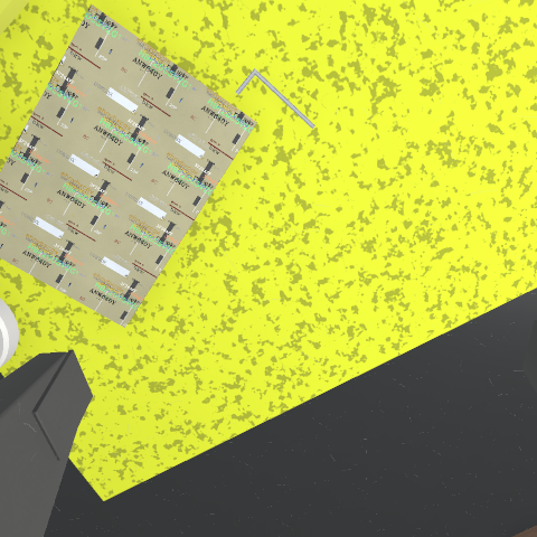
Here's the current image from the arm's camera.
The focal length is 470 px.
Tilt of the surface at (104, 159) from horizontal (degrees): 0
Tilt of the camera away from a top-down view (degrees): 15
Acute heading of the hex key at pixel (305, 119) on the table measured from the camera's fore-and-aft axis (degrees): 51
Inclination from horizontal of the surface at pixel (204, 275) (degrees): 0
